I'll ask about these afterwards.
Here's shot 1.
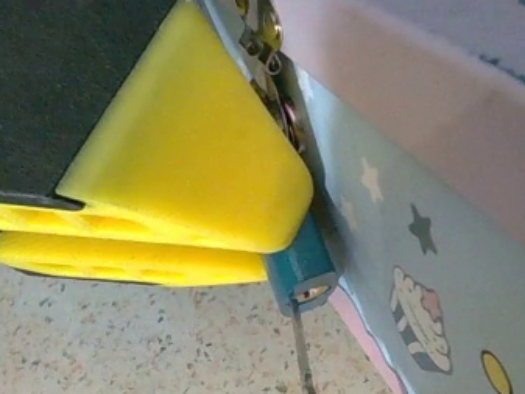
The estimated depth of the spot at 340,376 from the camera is 18.9 cm.
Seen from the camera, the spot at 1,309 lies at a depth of 28.7 cm.
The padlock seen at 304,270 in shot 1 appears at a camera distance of 10.4 cm.
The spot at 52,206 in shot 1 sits 8.9 cm from the camera.
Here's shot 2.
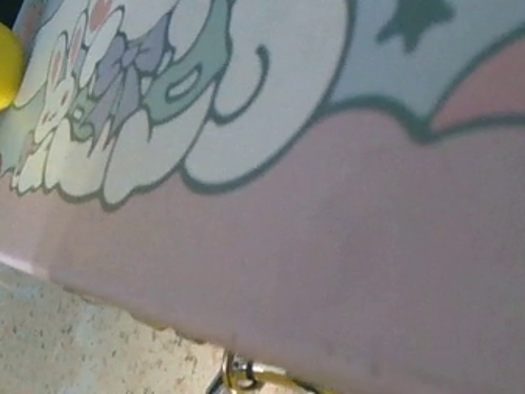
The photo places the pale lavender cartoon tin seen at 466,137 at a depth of 2.8 cm.
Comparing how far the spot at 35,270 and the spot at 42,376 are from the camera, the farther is the spot at 42,376.
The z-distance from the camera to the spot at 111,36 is 8.3 cm.
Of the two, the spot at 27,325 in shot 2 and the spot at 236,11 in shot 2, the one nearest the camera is the spot at 236,11 in shot 2.
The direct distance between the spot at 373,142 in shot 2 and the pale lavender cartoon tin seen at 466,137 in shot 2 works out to 0.6 cm.
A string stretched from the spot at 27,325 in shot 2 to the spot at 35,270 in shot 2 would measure 24.2 cm.
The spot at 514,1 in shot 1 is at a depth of 6.5 cm.
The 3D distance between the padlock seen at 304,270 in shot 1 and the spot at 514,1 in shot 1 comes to 5.5 cm.
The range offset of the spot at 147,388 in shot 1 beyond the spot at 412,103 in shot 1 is 15.3 cm.
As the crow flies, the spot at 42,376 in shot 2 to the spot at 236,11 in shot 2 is 24.3 cm.
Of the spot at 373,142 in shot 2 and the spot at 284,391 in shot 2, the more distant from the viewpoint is the spot at 284,391 in shot 2.
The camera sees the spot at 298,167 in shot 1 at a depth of 10.3 cm.
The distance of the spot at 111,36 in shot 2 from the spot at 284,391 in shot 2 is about 9.3 cm.
